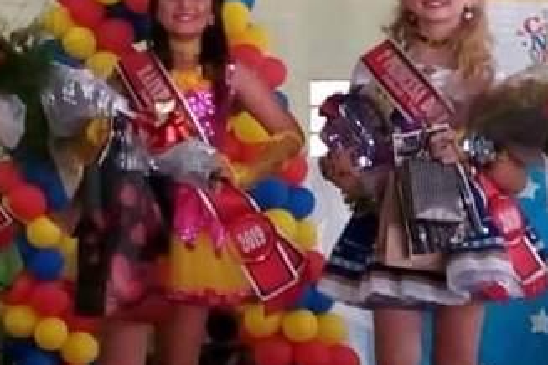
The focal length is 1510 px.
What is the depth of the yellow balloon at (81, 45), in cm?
459.0
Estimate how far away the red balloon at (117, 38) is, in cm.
466.0
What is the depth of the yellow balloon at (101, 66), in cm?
409.6
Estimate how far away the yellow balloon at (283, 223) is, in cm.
483.2
